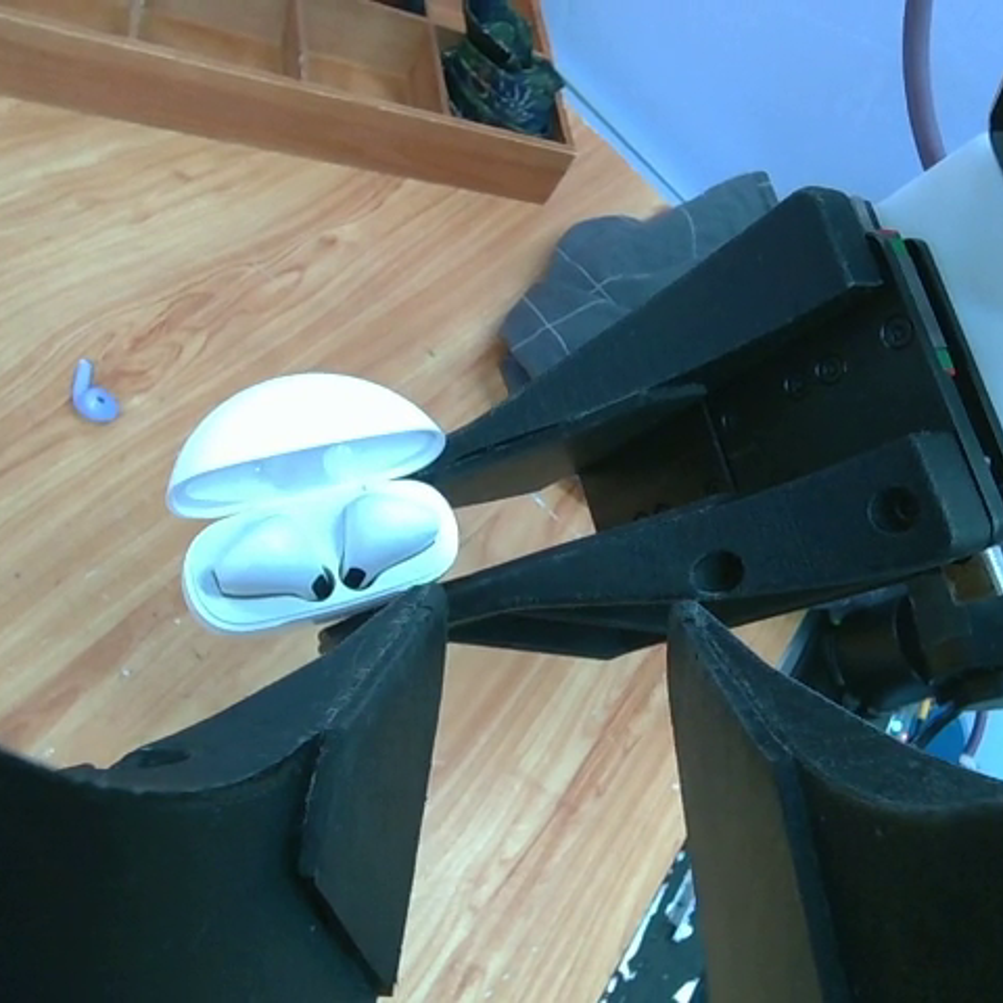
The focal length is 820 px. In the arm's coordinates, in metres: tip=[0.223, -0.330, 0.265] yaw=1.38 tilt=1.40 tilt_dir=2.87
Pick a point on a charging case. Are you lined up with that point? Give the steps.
Charging case: at (297, 444)
Spot straight below the gripper: (535, 622)
Gap right in the image ≈ -0.050 m
Gap up in the image ≈ 0.015 m
Image right, in the arm's axes = (cos(yaw), sin(yaw)) = (cos(1.38), sin(1.38)) = (0.190, 0.982)
Image up, in the arm's axes = (-sin(yaw), cos(yaw)) = (-0.982, 0.190)
Move = gap right × image right + gap up × image up = -0.050 × (0.190, 0.982) + 0.015 × (-0.982, 0.190) = (-0.024, -0.046) m
Target = tip + move = (0.223, -0.330) + (-0.024, -0.046) = (0.199, -0.376) m
Distance to move = √((-0.024)² + (-0.046)²) = 0.052 m
Lined up (within 0.02 m)? 0.052 ≥ 0.02, so no
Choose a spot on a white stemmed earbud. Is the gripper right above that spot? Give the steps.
White stemmed earbud: at (385, 527)
Spot straight below the gripper: (535, 622)
Gap right in the image ≈ -0.032 m
Gap up in the image ≈ 0.010 m
Image right, in the arm's axes = (cos(yaw), sin(yaw)) = (cos(1.38), sin(1.38)) = (0.190, 0.982)
Image up, in the arm's axes = (-sin(yaw), cos(yaw)) = (-0.982, 0.190)
Move = gap right × image right + gap up × image up = -0.032 × (0.190, 0.982) + 0.010 × (-0.982, 0.190) = (-0.016, -0.030) m
Target = tip + move = (0.223, -0.330) + (-0.016, -0.030) = (0.207, -0.360) m
Distance to move = √((-0.016)² + (-0.030)²) = 0.034 m
Lined up (within 0.02 m)? 0.034 ≥ 0.02, so no
